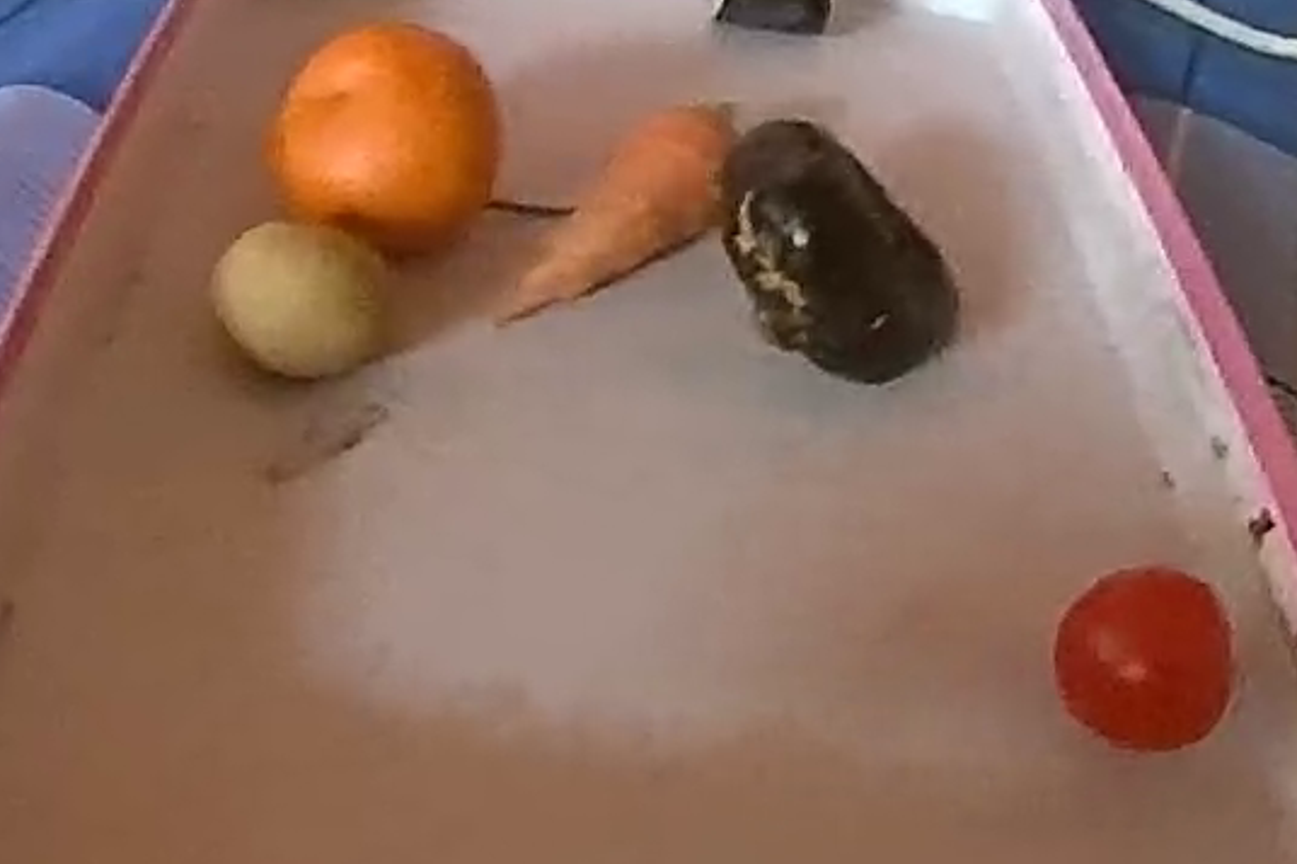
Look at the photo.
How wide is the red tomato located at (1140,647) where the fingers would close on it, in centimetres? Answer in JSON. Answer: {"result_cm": 2.5}
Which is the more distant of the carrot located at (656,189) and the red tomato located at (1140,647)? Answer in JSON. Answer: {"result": "carrot"}
